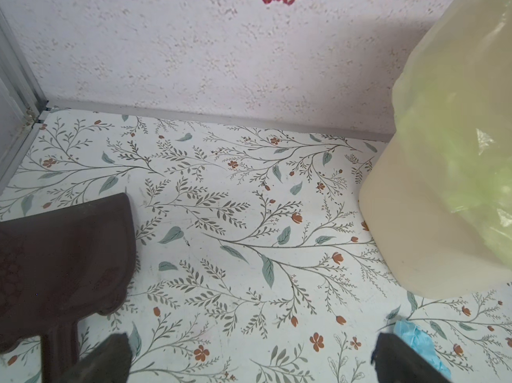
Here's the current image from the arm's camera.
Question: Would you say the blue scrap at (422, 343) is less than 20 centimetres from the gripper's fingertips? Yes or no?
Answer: no

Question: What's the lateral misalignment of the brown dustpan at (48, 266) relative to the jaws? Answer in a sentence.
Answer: It's 22.3 centimetres to the left.

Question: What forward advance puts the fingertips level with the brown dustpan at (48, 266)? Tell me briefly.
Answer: Looks like 17.3 centimetres.

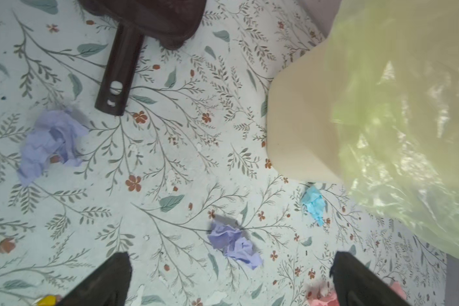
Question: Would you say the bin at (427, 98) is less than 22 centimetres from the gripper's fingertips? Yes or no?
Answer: yes

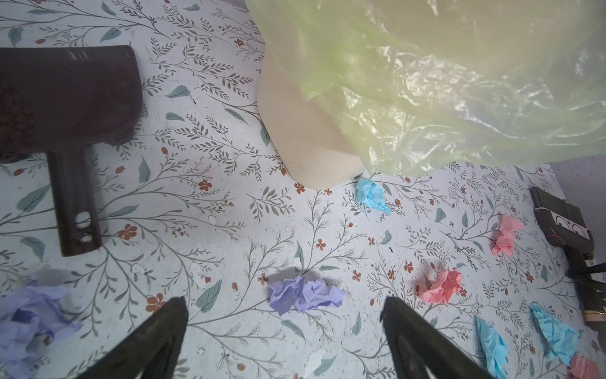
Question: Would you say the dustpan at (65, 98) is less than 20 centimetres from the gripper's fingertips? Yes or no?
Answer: no

